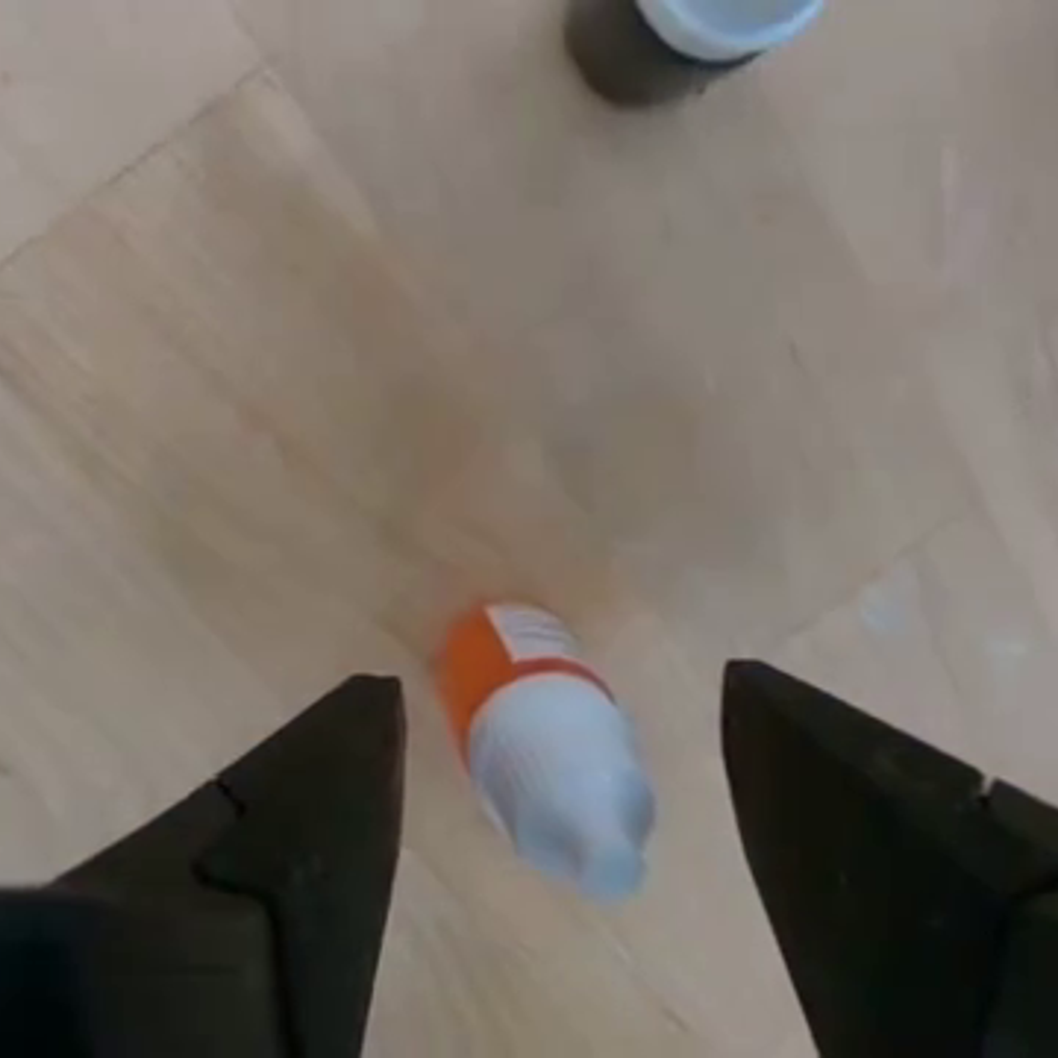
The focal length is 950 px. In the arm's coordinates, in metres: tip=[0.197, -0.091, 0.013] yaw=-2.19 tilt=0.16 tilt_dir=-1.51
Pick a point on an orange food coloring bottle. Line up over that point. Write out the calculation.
Orange food coloring bottle: pixel (542, 747)
Where the gripper would land: (566, 690)
Offset right in the image ≈ -0.006 m
Offset up in the image ≈ 0.001 m
Image right, in the arm's axes = (cos(yaw), sin(yaw)) = (cos(-2.19), sin(-2.19)) = (-0.580, -0.814)
Image up, in the arm's axes = (-sin(yaw), cos(yaw)) = (0.814, -0.580)
Move = offset right * image right + offset up * image up = -0.006 * (-0.580, -0.814) + 0.001 * (0.814, -0.580) = (0.004, 0.004) m
Target = tip + move = (0.197, -0.091) + (0.004, 0.004) = (0.201, -0.087) m
Length of the move = sqrt(0.004^2 + 0.004^2) = 0.006 m
Lined up before the move (within 0.02 m)? 0.006 < 0.02, so yes
